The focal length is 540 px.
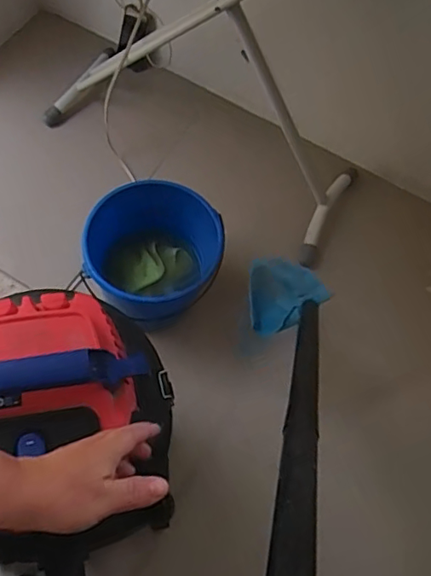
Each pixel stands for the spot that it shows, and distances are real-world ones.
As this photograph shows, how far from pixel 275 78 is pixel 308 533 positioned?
97.3 cm

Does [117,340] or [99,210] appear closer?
[117,340]

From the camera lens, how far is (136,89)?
4.485ft

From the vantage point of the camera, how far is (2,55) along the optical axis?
4.607 ft

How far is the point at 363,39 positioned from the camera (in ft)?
3.232

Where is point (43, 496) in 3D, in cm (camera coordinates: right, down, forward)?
(-11.5, 13.7, 35.8)

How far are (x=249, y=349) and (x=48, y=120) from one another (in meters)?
0.773

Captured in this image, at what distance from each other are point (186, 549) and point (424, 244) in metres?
1.017

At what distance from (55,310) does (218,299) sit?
806 millimetres

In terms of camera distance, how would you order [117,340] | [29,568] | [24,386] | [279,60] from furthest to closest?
[279,60]
[29,568]
[117,340]
[24,386]

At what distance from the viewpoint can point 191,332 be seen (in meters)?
1.396

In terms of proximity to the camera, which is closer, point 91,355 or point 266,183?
point 91,355

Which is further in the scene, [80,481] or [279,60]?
[279,60]

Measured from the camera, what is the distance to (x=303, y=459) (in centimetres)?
46.9

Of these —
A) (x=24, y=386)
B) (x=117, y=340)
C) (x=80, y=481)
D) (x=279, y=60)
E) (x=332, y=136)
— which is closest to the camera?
(x=80, y=481)

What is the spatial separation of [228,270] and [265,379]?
11.21 inches

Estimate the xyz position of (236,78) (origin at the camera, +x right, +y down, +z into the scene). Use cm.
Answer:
(4.9, -53.0, 135.4)

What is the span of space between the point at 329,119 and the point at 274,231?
29.9cm

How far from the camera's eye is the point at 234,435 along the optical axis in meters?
1.391

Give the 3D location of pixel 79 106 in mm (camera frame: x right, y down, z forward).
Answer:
(-348, -462, 1319)

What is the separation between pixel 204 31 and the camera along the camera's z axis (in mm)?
1236

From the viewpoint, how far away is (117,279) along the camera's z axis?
1.117 metres

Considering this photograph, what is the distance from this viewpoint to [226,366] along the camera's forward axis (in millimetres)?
1325
